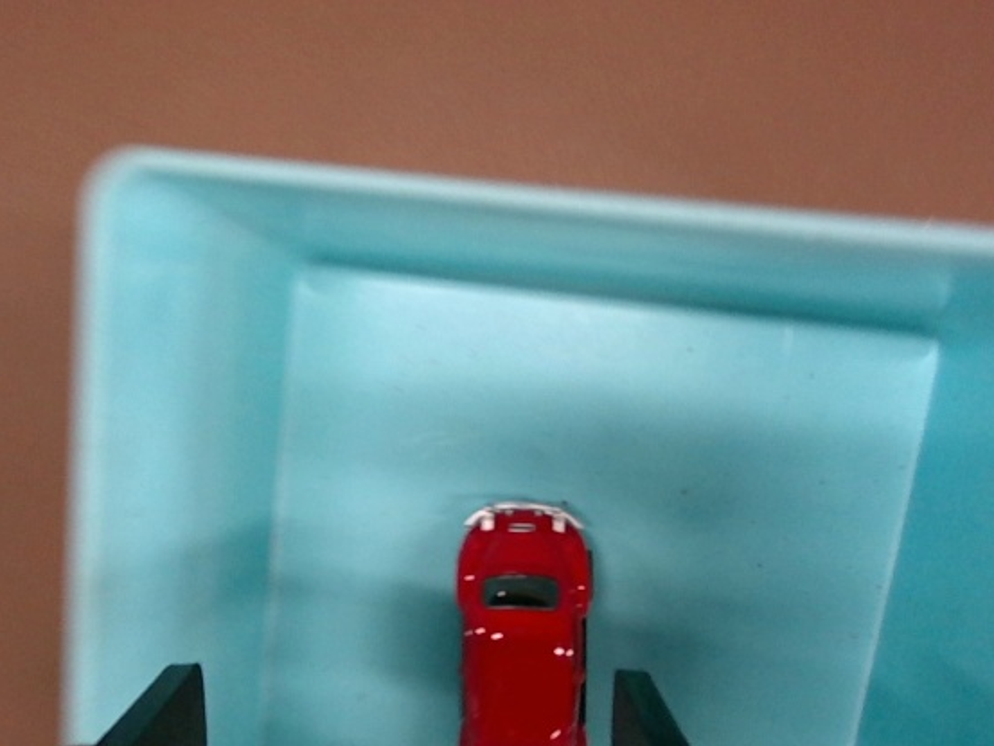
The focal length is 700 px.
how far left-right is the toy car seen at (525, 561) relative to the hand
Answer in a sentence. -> The arm's lateral step to align the jaws with the toy car is 3.2 centimeters right.
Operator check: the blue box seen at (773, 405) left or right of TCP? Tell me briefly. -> Measured against the claw, the blue box lies right.
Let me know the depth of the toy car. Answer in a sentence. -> The z-distance from the camera to the toy car is 22.5 centimeters.
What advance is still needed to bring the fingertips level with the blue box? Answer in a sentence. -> The fingertips would draw level with the blue box after a forward move of 7.8 centimeters.
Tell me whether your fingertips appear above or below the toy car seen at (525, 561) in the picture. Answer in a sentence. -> The fingertips appear below the toy car seen at (525, 561) in the picture.
